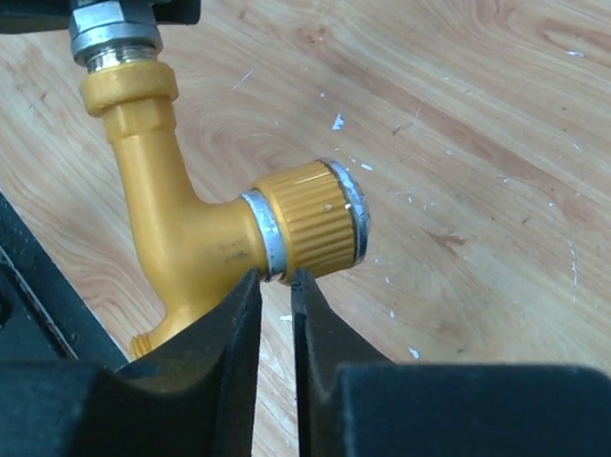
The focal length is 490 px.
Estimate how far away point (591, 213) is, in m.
0.28
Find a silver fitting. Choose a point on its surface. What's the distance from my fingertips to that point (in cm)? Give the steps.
Where the fingertips would meet: pixel (279, 281), depth ≈ 14.9 cm
Silver fitting: pixel (114, 32), depth ≈ 13.1 cm
Forward = object depth − fingertip depth = 13.1 − 14.9 = -1.8 cm
Right of the fingertips ≈ -4.4 cm
Down from the fingertips ≈ -6.9 cm
Total distance = √(forward² + right² + down²) = √((-1.8)² + (-4.4)² + (-6.9)²) = 8.4 cm
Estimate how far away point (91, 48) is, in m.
0.13
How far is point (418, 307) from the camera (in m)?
0.29
